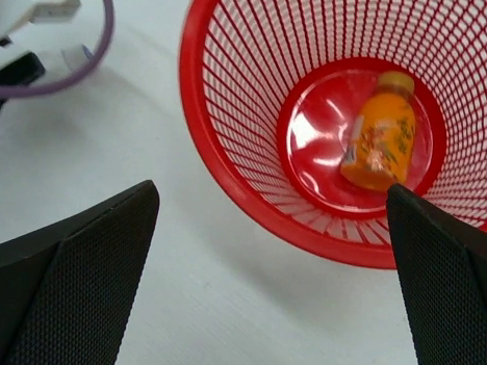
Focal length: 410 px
Estimate the actual length of the stubby orange bottle. Give it in inches. Probably 4.7 inches.
Teleop here, how wide is the stubby orange bottle so I can set the jaws? Give it in inches. Approximately 2.3 inches.
